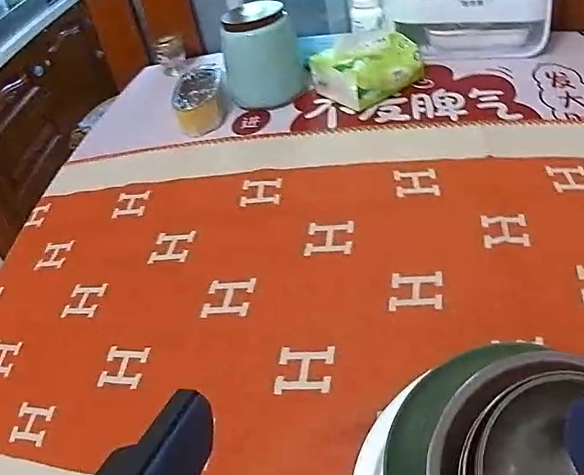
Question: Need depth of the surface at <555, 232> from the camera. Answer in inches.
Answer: 17.6 inches

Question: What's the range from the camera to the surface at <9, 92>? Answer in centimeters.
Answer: 145.4 centimeters

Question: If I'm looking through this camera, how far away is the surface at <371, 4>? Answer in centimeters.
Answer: 71.8 centimeters

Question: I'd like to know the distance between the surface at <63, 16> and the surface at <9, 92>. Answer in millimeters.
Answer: 447 millimeters

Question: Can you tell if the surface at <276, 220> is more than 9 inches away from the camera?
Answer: yes

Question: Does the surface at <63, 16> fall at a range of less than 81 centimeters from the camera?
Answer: no

